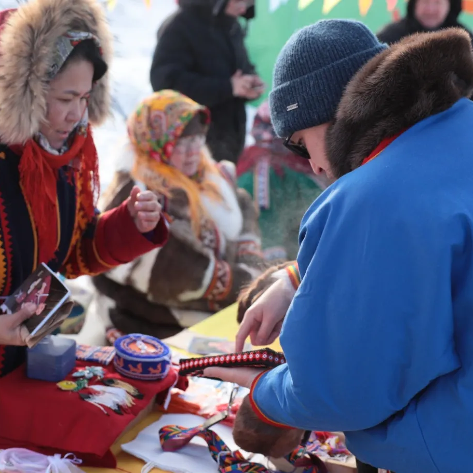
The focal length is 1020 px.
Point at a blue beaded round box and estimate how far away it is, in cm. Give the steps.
Pixel: (142, 357)
Edge pixels: (114, 348), (171, 365)
Size in pixels = sqrt((171 - 114)^2 + (365 - 348)^2) = 59 px
Physical size ≈ 12.2 cm
Distance = focal length * physical size / size in pixels = 1020 * 12.2 / 59 = 210.9 cm
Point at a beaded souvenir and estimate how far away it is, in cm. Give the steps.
Pixel: (231, 361)
Edge pixels: (178, 367), (284, 356)
Size in pixels = sqrt((284 - 178)^2 + (367 - 356)^2) = 107 px
Physical size ≈ 18.4 cm
Distance = focal length * physical size / size in pixels = 1020 * 18.4 / 107 = 175.4 cm
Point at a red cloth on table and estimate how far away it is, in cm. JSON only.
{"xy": [57, 417], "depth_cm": 187.1}
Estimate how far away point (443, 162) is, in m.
1.396
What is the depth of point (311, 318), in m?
1.431
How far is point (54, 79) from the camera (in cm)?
197.5
